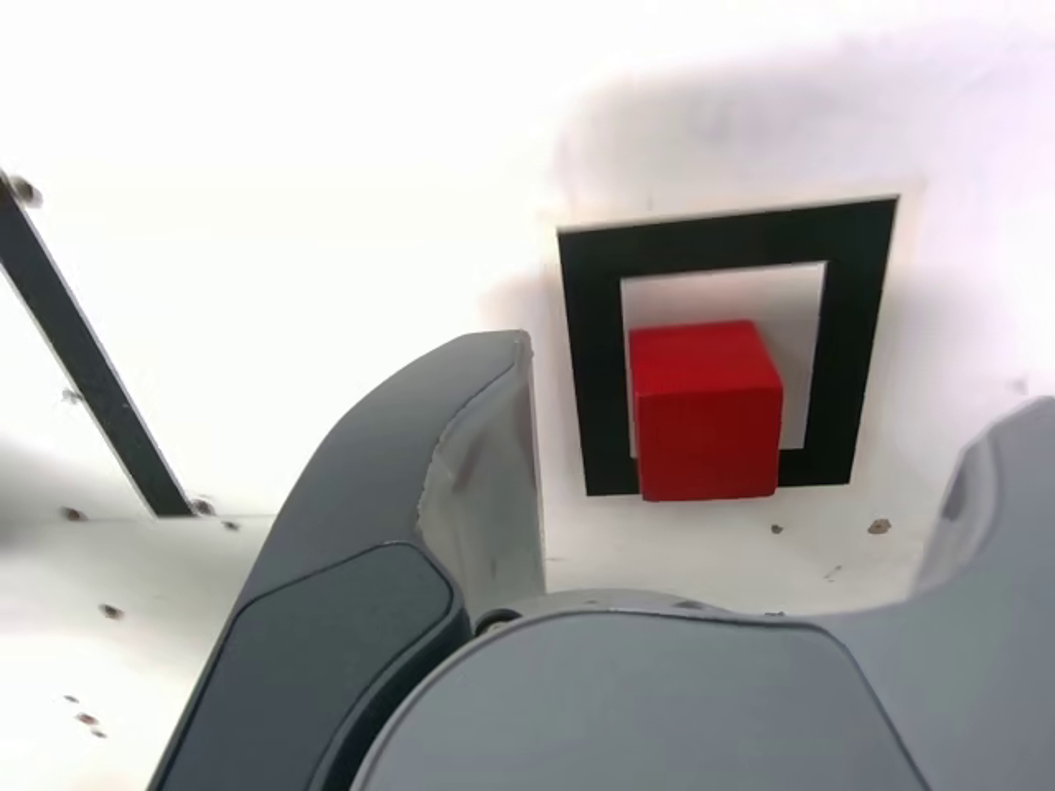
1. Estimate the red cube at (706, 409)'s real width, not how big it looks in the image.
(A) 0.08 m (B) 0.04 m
(B)
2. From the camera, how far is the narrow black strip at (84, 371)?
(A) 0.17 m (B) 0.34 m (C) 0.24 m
(C)
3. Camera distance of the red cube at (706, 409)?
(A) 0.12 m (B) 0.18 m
(B)
